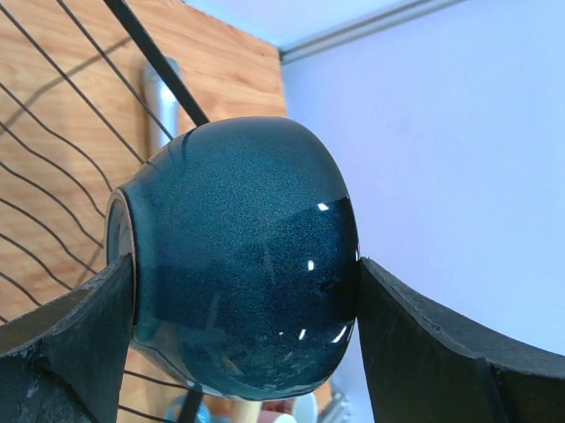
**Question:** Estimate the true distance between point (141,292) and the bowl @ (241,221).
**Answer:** 4.0 centimeters.

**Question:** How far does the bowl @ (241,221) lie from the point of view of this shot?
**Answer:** 13.1 centimeters.

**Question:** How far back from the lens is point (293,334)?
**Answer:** 13.1 centimeters.

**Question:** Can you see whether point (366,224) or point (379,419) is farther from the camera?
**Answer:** Point (366,224).

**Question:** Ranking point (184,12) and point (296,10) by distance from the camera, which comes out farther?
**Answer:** Point (296,10).

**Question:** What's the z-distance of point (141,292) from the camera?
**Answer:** 13.3 centimeters.

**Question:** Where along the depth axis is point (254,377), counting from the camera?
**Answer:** 13.4 centimeters.

